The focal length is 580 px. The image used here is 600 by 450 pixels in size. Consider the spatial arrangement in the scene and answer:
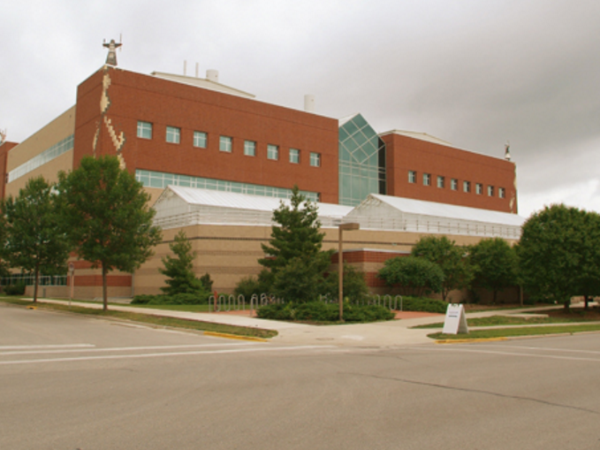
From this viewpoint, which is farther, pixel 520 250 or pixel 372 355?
pixel 520 250

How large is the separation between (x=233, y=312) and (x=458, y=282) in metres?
15.7

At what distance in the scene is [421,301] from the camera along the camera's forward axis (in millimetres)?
30005

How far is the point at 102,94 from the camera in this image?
47.7 meters

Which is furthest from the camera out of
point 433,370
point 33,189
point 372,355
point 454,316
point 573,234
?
point 33,189

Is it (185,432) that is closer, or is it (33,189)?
(185,432)

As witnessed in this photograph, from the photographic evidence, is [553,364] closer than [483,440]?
No

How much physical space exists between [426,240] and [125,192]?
1887 centimetres

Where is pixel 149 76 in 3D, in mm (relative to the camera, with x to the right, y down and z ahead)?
(-12726, -12595, 49086)

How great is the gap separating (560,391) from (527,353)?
238 inches

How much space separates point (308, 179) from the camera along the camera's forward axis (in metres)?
57.9

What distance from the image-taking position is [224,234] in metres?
38.3

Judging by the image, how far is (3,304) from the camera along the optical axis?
37443mm

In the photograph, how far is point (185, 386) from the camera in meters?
8.99

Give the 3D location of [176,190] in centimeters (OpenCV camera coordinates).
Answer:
(-935, -262, 4393)

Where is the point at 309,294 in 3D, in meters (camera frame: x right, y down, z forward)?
(0.44, 3.15, 26.30)

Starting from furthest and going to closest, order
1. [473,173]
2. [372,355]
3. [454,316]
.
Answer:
1. [473,173]
2. [454,316]
3. [372,355]

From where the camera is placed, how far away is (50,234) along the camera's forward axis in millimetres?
36521

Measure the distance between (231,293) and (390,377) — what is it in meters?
28.0

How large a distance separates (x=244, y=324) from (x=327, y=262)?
40.2 ft

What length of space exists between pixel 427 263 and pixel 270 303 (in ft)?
37.1

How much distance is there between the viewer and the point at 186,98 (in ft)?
167

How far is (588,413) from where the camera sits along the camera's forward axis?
287 inches
